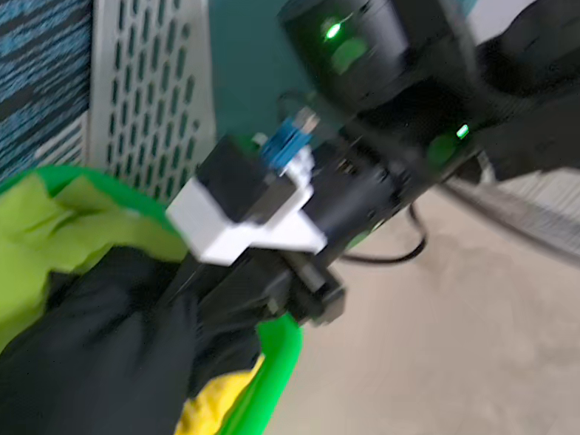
From the camera's point of view, is pixel (278,414) or pixel (104,426) farther away? Pixel (278,414).
what depth is the shorts located at (75,425) at 0.192 m.
How far is pixel (281,241) from where the picture was taken? 0.255 m.
Estimate the distance from the camera to pixel (523,294). 0.628 m.
I want to know how far pixel (451,18) is from the camera. 0.265 m.
